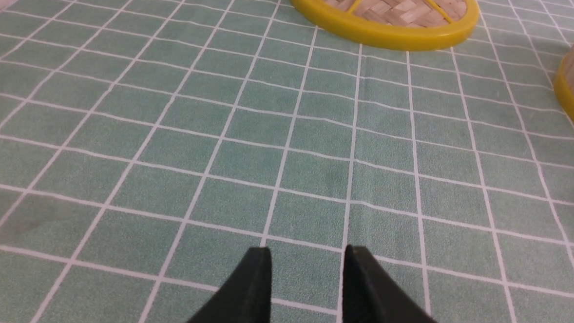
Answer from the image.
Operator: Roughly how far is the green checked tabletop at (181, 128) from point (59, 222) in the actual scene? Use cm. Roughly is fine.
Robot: 11
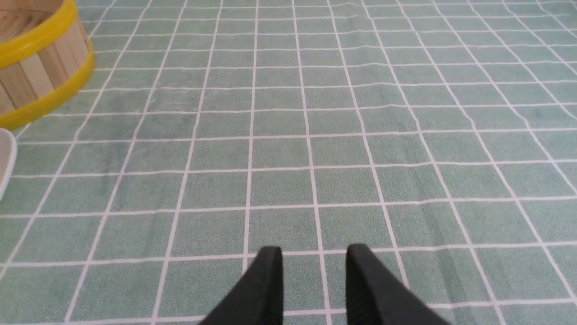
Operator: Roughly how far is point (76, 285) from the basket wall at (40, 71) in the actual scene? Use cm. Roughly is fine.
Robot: 21
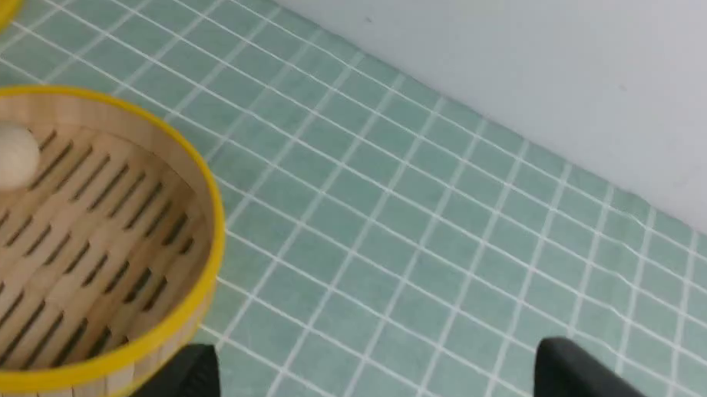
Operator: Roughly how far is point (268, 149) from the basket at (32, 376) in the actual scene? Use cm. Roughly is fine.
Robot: 28
